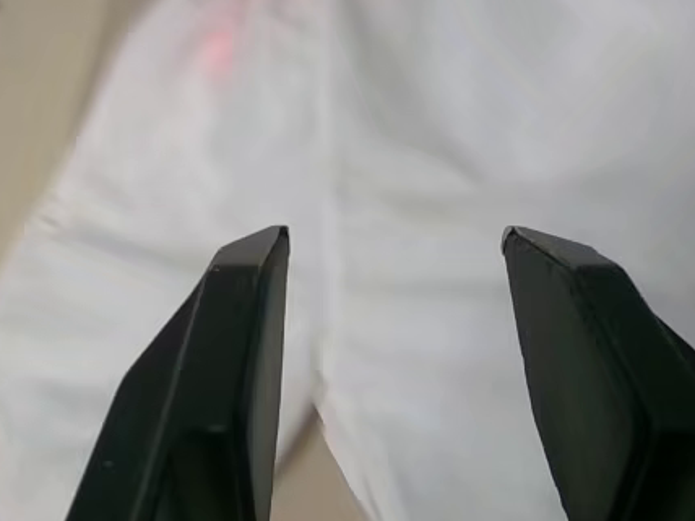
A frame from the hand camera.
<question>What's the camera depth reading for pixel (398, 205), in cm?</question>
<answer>Estimated at 26.4 cm.</answer>
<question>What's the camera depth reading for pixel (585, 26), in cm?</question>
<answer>Estimated at 26.2 cm.</answer>
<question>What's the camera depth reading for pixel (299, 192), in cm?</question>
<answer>Estimated at 29.0 cm.</answer>
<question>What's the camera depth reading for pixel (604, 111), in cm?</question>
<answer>Estimated at 24.3 cm.</answer>
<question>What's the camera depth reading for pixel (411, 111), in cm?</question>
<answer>Estimated at 28.2 cm.</answer>
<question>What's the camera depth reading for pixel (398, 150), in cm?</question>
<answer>Estimated at 27.6 cm.</answer>
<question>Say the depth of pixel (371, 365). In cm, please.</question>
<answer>Its depth is about 24.1 cm.</answer>
